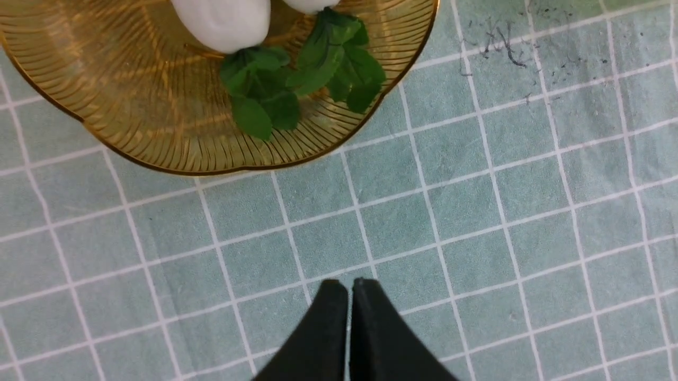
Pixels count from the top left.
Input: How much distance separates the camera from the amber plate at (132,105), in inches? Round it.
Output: roughly 11 in
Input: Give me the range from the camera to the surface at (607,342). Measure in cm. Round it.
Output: roughly 34 cm
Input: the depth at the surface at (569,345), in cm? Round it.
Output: roughly 34 cm
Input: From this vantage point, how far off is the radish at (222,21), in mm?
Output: roughly 258 mm
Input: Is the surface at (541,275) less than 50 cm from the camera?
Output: yes
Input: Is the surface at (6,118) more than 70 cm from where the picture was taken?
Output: no
